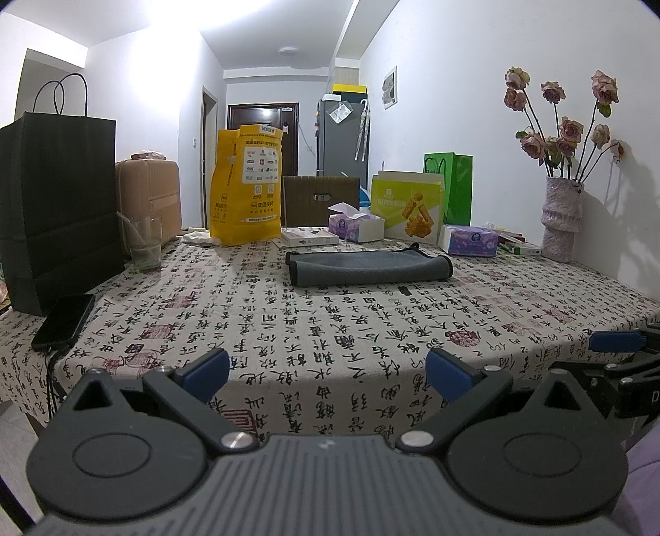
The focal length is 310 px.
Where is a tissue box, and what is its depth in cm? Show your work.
Pixel: (356, 226)
Opposite edges: (330, 215), (383, 237)
Span in the image = √((383 - 330)² + (237 - 215)²) = 57 px
Physical span ≈ 15.7 cm
Distance = focal length × physical span / span in the image = 310 × 15.7 / 57 = 85.4 cm
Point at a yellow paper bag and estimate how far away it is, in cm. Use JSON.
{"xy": [246, 211], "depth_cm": 73.1}
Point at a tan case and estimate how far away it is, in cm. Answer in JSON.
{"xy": [147, 185], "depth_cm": 58.1}
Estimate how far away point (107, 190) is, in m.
0.465
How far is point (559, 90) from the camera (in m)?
0.464
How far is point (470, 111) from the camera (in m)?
1.229
